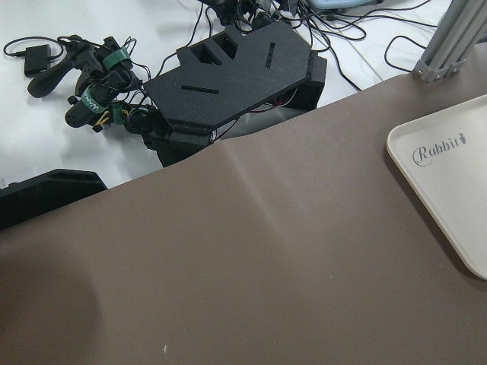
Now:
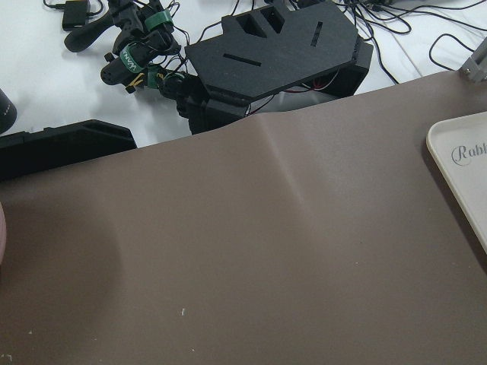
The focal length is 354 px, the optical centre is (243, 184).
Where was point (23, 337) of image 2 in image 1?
out of view
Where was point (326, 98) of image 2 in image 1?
[291, 113]
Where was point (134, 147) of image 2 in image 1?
[103, 189]
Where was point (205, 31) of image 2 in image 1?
[165, 63]
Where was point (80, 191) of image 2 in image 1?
[52, 240]
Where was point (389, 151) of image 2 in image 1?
[352, 161]
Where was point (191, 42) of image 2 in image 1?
[152, 75]
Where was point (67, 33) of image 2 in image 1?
[30, 79]
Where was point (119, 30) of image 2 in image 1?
[80, 71]
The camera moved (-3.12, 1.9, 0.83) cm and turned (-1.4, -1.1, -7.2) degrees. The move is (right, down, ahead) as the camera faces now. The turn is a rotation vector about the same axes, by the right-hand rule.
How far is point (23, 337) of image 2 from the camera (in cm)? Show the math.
Match in image 1: out of view, so can't triangulate
Depth ≈ 33.8 cm
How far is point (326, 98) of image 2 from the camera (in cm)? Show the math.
Match in image 1: (291, 113)
Lens distortion: small
With the camera's turn undone = (291, 113) rotated by (1.4, 1.1, 7.2) degrees = (307, 111)
Parallax in x = 307 − 326 = -19 px
Pixels from centre = 307 − 243 = 64 px
Depth = (focal length × move right − pixels from centre × move ahead) ÷ parallax = (354 × (-3.12) − 64 × 0.83) ÷ (-19) = (-1104.48 − 53.12) ÷ (-19) = -1157.6 ÷ (-19) = 60.9 cm
